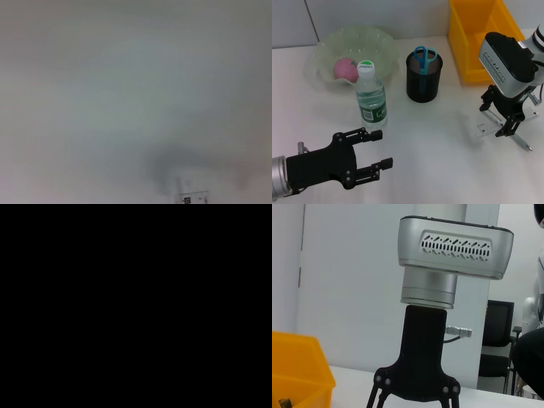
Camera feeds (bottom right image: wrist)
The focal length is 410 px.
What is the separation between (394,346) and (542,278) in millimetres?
1394

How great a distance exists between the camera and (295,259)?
86.6 centimetres

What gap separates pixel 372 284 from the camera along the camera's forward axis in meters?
0.853

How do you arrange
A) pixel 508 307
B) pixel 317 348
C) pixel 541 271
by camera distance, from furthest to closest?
1. pixel 508 307
2. pixel 541 271
3. pixel 317 348

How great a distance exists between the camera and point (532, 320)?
2.269 meters

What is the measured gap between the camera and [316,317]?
88.3cm

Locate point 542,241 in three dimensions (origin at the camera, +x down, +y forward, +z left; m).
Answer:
(-0.415, 2.671, -0.861)

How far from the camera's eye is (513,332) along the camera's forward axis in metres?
2.744

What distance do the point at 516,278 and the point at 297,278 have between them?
6.819ft

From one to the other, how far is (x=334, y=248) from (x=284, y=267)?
0.364 feet

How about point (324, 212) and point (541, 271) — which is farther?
point (541, 271)

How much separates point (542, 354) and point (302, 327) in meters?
0.694

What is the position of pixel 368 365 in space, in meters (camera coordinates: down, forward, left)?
(0.126, 0.867, 0.084)

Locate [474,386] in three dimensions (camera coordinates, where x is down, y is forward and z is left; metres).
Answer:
(0.162, 0.829, -0.134)

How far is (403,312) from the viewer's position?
0.844m

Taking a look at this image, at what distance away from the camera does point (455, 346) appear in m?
0.828

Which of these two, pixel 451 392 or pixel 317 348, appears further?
pixel 317 348

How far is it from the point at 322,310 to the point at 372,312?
11.1 centimetres

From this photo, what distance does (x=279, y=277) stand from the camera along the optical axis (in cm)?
80.9

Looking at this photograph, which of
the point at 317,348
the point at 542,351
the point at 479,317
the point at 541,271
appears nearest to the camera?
the point at 317,348

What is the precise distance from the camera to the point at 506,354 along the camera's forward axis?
2777 millimetres

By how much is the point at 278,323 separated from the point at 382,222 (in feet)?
0.963

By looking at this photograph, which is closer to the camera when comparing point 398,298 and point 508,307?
point 398,298
